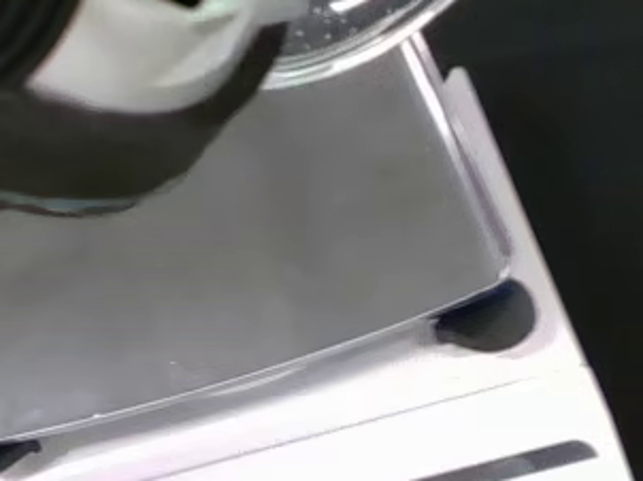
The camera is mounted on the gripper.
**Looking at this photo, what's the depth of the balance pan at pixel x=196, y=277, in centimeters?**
40.1cm

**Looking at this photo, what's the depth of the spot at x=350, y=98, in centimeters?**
44.6cm

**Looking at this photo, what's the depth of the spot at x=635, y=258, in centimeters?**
45.2cm

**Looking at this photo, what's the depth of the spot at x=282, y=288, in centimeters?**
38.9cm

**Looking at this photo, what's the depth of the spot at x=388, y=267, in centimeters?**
38.2cm

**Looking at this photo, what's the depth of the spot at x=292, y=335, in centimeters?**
37.3cm

